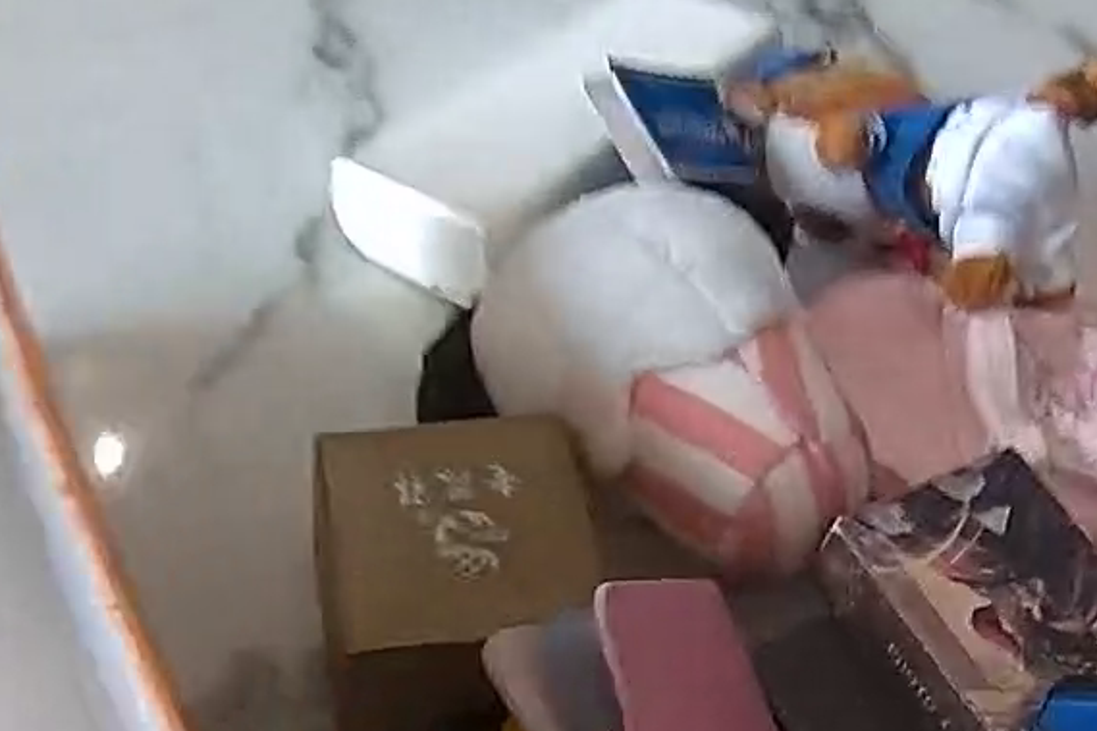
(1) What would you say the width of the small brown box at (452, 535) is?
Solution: ~0.057 m
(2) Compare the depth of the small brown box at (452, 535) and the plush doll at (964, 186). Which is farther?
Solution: the plush doll
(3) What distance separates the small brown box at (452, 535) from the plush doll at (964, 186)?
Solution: ~0.160 m
